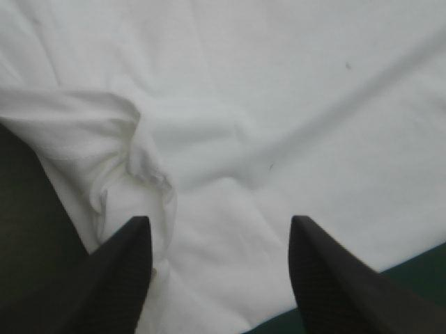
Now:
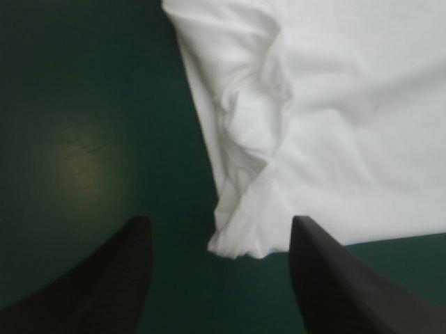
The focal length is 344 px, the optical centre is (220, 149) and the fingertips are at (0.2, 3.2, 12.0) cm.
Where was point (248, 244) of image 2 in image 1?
out of view
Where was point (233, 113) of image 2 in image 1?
[106, 215]
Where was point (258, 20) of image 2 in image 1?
[113, 103]
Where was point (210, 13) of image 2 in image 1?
[52, 108]
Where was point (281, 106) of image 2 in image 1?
[162, 198]
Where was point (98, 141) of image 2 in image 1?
out of view
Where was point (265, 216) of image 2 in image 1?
[168, 324]
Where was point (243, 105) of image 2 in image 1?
[116, 204]
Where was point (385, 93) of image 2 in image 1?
[277, 150]
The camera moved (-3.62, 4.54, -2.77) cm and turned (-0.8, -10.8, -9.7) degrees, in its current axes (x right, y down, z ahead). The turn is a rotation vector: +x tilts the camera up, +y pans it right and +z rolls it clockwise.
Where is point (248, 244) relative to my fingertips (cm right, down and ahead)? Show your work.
Match in image 1: out of view, so can't triangulate
Depth ≈ 22.3 cm
Right of the camera = (x - centre x) · depth / focal length = (248 - 220) · 22.3 / 344 = 1.8 cm
Down from the camera = (y - centre y) · depth / focal length = (244 - 149) · 22.3 / 344 = 6.2 cm
Offset = (right, down, depth) - fingertips = (1.8, 6.2, 22.3) - (0.2, 3.2, 12.0) = (1.6, 3.0, 10.3) cm
Would closing now pinch that exact spot? no
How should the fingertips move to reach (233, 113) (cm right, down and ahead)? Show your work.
Match in image 1: (106, 215)
Lens distortion: small
With the camera's turn undone = (106, 215) rotated by (0.8, 10.8, 9.7) degrees = (166, 193)
Shift in y = 193 - 113 = 80 px
Pixels from centre = 193 - 149 = 44 px
Depth = (focal length · move down - pixels from centre · move ahead) / shift = (344 · 4.54 - 44 · (-2.77)) / 80 = (1561.76 - (-121.88)) / 80 = 1683.64 / 80 = 21.0 cm
Right of the camera = (x - centre x) · depth / focal length = (233 - 220) · 21.0 / 344 = 0.8 cm
Down from the camera = (y - centre y) · depth / focal length = (113 - 149) · 21.0 / 344 = -2.2 cm
Offset = (right, down, depth) - fingertips = (0.8, -2.2, 21.0) - (0.2, 3.2, 12.0) = (0.6, -5.4, 9.0) cm
Would closing now pinch that exact spot? no
